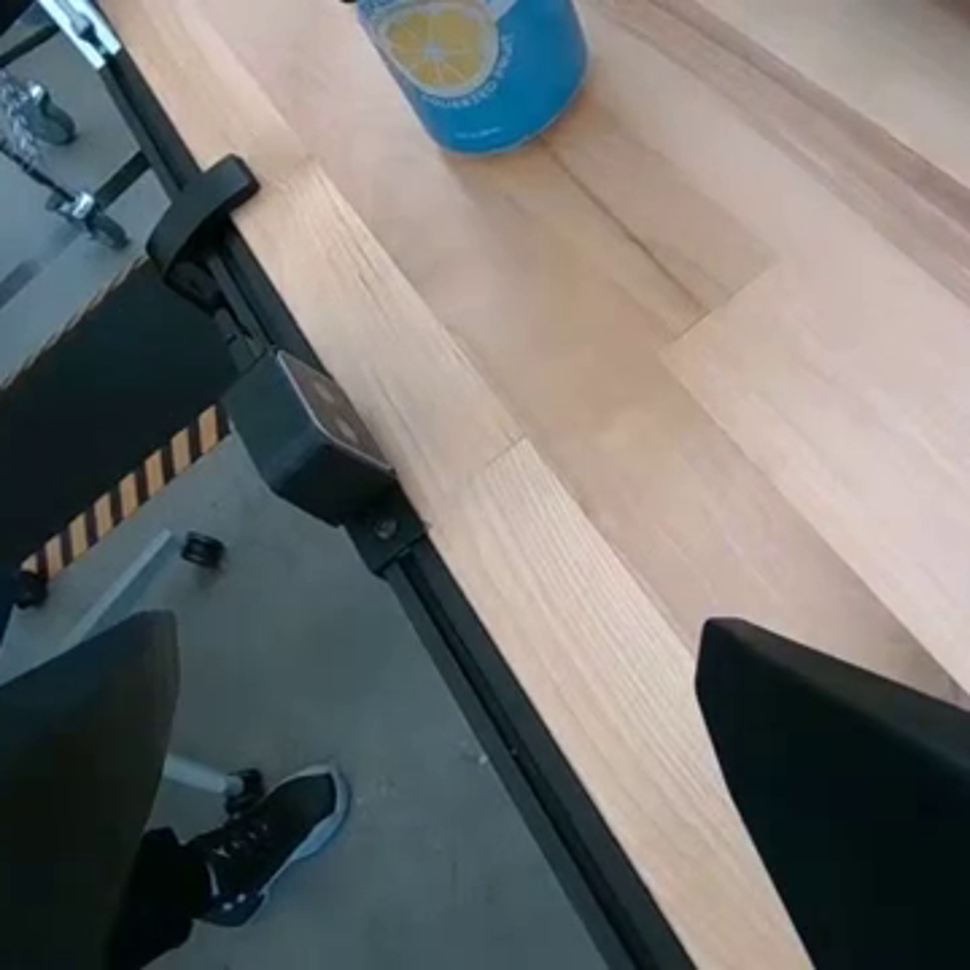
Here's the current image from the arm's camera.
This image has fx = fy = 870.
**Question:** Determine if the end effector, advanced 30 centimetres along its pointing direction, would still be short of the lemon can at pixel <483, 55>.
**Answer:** nope

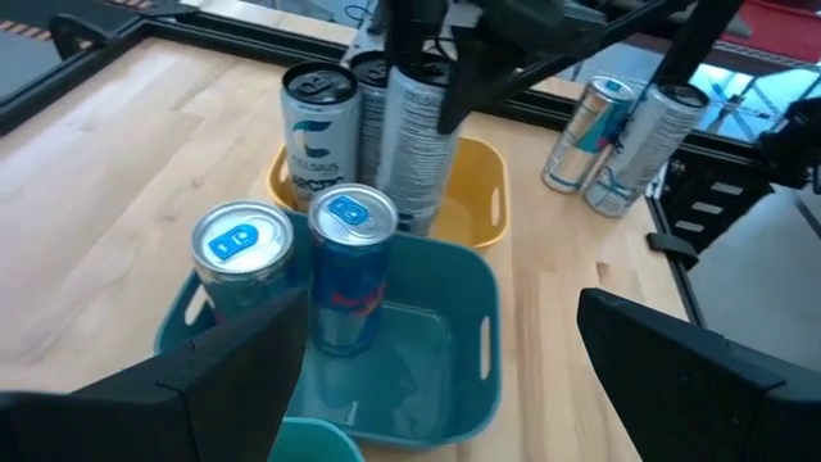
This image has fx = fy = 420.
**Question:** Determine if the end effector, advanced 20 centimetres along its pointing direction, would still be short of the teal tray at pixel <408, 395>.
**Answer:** nope

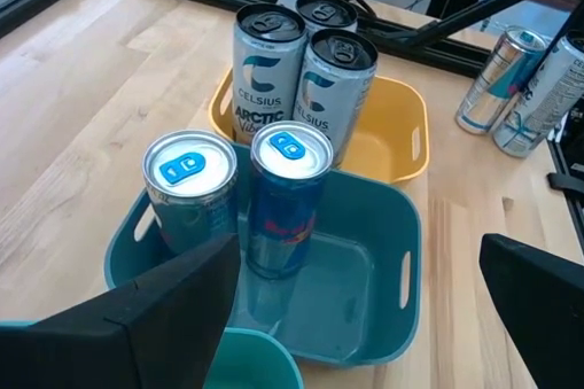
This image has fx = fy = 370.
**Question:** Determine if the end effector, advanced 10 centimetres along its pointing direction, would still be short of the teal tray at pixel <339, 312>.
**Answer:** yep

